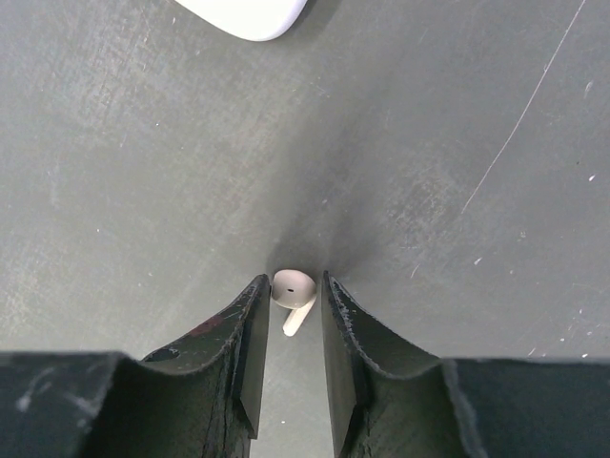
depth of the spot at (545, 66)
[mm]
around 120 millimeters
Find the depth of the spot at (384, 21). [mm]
around 120 millimeters
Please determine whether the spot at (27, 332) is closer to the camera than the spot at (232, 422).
no
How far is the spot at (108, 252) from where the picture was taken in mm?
around 159 millimeters
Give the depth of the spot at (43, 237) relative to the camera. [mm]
around 160 millimeters
